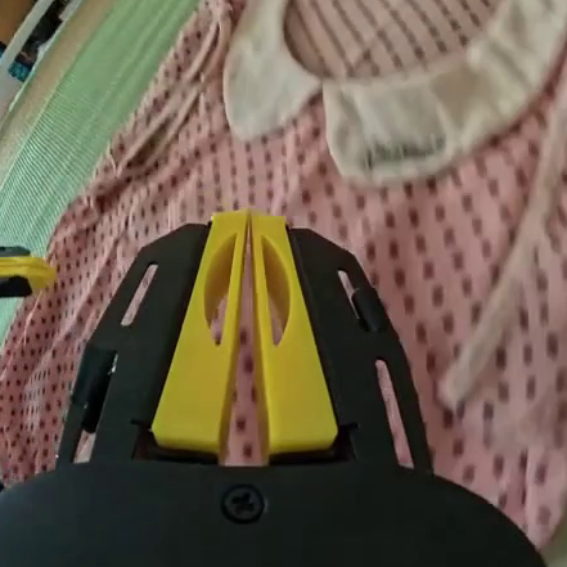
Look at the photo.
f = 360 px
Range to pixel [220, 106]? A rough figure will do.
around 13 in

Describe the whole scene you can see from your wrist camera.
A pink garment with a dark dotted pattern and a pale collar is spread out on a light green surface. A black gripper with yellow fingertips is held over it, and part of another black and yellow object shows at the left edge.

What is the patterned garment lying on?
A light green surface

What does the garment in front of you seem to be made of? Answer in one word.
Fabric

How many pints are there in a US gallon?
There are eight pints in a US gallon.

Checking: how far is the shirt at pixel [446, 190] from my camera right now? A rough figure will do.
around 8 in

